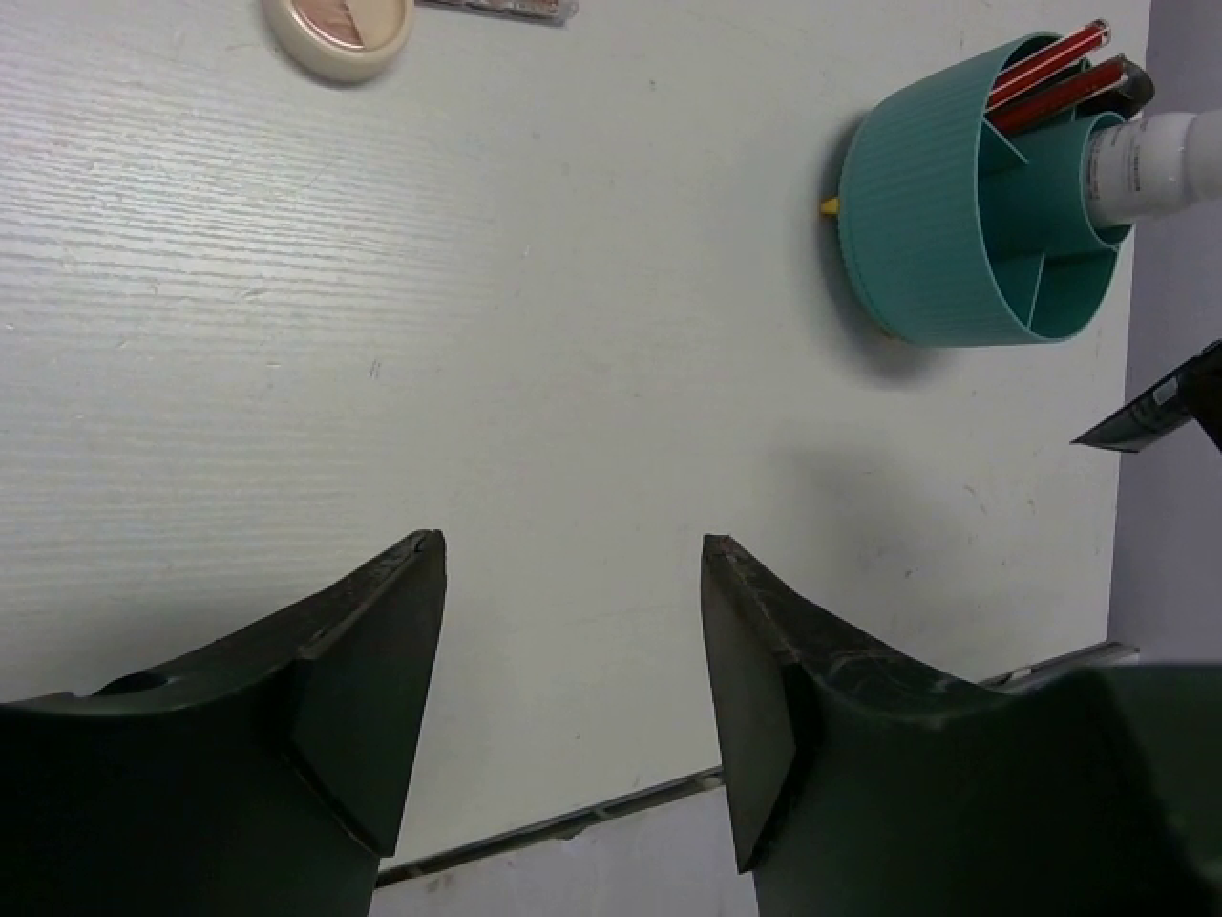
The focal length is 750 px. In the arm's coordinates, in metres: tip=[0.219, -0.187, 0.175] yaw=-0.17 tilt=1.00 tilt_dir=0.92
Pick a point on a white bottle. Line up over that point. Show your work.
White bottle: pixel (1152, 167)
Spot straight below the gripper: (331, 495)
Gap right in the image ≈ 0.299 m
Gap up in the image ≈ 0.138 m
Image right, in the arm's axes = (cos(yaw), sin(yaw)) = (cos(-0.17), sin(-0.17)) = (0.986, -0.169)
Image up, in the arm's axes = (-sin(yaw), cos(yaw)) = (0.169, 0.986)
Move = gap right · image right + gap up · image up = 0.299 · (0.986, -0.169) + 0.138 · (0.169, 0.986) = (0.318, 0.086) m
Goal = tip + move = (0.219, -0.187) + (0.318, 0.086) = (0.537, -0.101) m
Length of the move = √(0.318² + 0.086²) = 0.329 m
Lined up before moving (within 0.02 m)? 0.329 ≥ 0.02, so no
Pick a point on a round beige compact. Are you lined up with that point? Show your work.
Round beige compact: pixel (346, 39)
Spot straight below the gripper: (331, 495)
Gap right in the image ≈ 0.001 m
Gap up in the image ≈ 0.160 m
Image right, in the arm's axes = (cos(yaw), sin(yaw)) = (cos(-0.17), sin(-0.17)) = (0.986, -0.169)
Image up, in the arm's axes = (-sin(yaw), cos(yaw)) = (0.169, 0.986)
Move = gap right · image right + gap up · image up = 0.001 · (0.986, -0.169) + 0.160 · (0.169, 0.986) = (0.028, 0.158) m
Goal = tip + move = (0.219, -0.187) + (0.028, 0.158) = (0.247, -0.029) m
Length of the move = √(0.028² + 0.158²) = 0.160 m
Lined up (within 0.02 m)? 0.160 ≥ 0.02, so no
